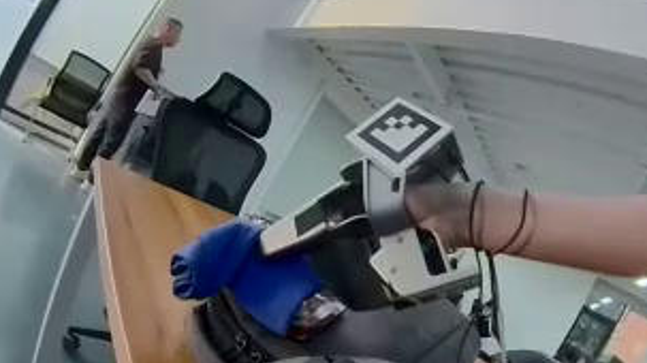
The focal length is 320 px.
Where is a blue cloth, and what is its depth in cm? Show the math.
Position in the image: (223, 257)
Edges: (182, 248), (311, 295)
Size in pixels = sqrt((311 - 182)^2 + (295 - 248)^2) = 137 px
Real size: about 11.9 cm
Distance = focal length * real size / size in pixels = 320 * 11.9 / 137 = 27.8 cm
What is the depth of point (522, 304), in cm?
440.2
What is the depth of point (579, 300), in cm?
402.1
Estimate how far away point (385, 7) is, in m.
2.54
